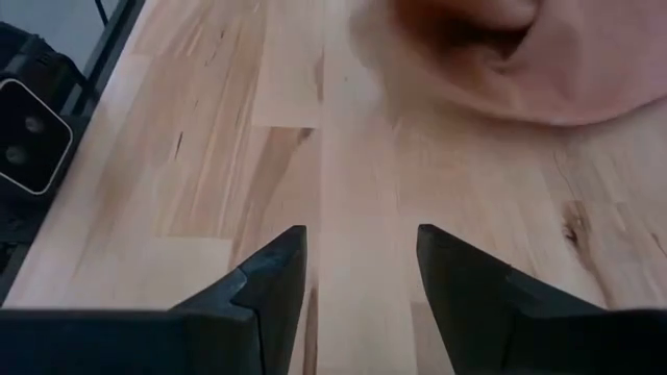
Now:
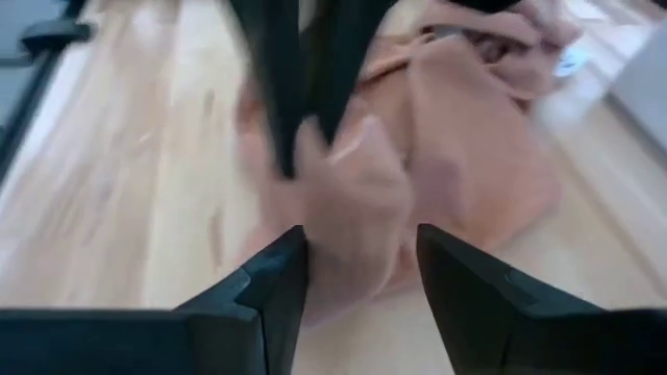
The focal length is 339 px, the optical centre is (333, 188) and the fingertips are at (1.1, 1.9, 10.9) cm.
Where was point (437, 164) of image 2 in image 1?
[557, 25]
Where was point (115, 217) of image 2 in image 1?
[234, 39]
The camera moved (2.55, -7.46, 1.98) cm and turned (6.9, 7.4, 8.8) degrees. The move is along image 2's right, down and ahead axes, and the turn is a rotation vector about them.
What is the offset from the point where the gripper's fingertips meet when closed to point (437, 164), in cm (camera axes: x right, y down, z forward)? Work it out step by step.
Same point in image 1: (557, 25)
Lens distortion: small
Without the rotation = (557, 25) rotated by (-6.9, -7.4, -8.8) degrees = (469, 56)
Shift in y = 56 - 164 = -108 px
Pixels from centre = 56 - 188 = -132 px
Depth = (focal length * move down - pixels from centre * move ahead) / shift = (339 * (-7.46) - (-132) * 1.98) / (-108) = (-2528.94 - (-261.36)) / (-108) = -2267.58 / (-108) = 21.0 cm
Right of the camera = (x - centre x) * depth / focal length = (437 - 333) * 21.0 / 339 = 6.4 cm
Down from the camera = (y - centre y) * depth / focal length = (164 - 188) * 21.0 / 339 = -1.5 cm
Offset = (right, down, depth) - fingertips = (6.4, -1.5, 21.0) - (1.1, 1.9, 10.9) = (5.3, -3.4, 10.1) cm
Between the fingers? no
